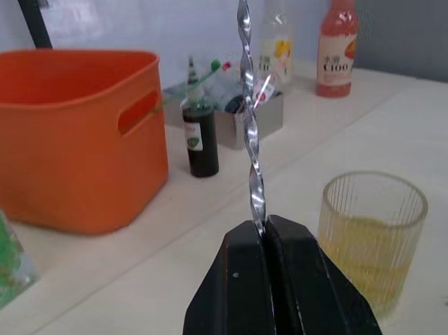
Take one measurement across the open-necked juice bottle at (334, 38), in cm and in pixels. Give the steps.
Actual size ≈ 6.0 cm
Endpoints: (320, 36), (355, 41)
Size in the image = sqrt((355 - 320)^2 + (41 - 36)^2) = 35 px
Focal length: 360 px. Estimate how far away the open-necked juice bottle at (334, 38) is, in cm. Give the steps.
Distance from the camera = focal length * actual size / size in the image = 360 * 6.0 / 35 = 61.7 cm
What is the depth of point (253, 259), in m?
0.070
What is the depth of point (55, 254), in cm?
36.0
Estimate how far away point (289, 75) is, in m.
0.634
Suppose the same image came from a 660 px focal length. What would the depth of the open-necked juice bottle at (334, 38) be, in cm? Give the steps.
Distance from the camera = focal length * actual size / size in the image = 660 * 6.0 / 35 = 113.1 cm
